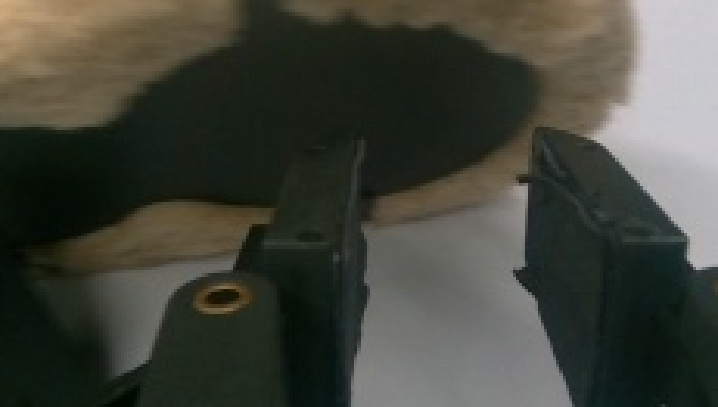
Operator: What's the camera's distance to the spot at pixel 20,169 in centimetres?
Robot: 16.5 centimetres
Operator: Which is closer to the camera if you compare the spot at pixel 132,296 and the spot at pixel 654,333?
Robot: the spot at pixel 654,333
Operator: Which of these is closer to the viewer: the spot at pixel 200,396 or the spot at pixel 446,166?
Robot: the spot at pixel 200,396
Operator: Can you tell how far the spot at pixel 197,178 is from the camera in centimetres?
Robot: 17.4 centimetres
